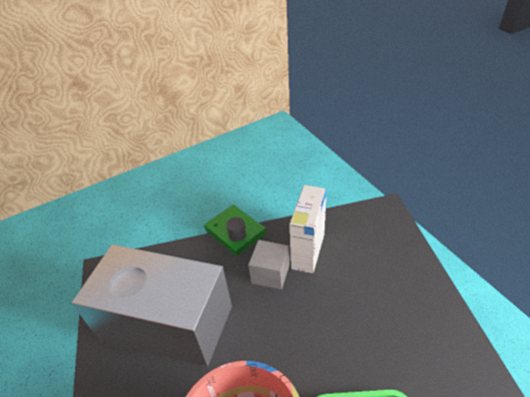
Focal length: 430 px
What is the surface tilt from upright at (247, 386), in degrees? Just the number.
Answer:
6
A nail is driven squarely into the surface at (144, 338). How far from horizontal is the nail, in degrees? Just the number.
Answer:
0
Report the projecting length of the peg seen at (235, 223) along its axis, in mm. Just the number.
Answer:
22
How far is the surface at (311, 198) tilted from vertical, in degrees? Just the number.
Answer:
90
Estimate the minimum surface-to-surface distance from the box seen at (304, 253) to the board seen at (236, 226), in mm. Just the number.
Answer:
47
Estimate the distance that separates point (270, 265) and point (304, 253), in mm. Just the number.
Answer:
42
